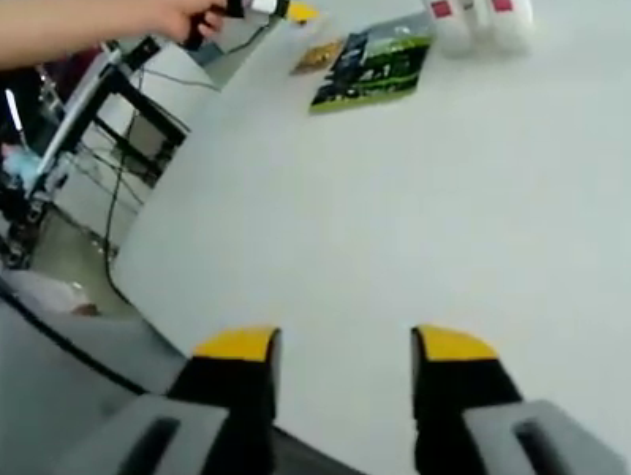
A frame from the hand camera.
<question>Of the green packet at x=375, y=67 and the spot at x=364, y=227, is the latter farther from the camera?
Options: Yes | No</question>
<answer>No</answer>
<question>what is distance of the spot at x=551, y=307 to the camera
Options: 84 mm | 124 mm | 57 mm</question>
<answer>124 mm</answer>
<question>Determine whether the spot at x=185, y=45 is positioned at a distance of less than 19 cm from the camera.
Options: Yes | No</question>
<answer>No</answer>
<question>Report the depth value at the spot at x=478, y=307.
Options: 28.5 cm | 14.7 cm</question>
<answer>14.7 cm</answer>
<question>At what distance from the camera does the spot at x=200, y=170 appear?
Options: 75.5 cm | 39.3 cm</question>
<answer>39.3 cm</answer>
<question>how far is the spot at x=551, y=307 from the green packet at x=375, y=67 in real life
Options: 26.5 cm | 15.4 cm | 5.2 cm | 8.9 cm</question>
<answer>26.5 cm</answer>
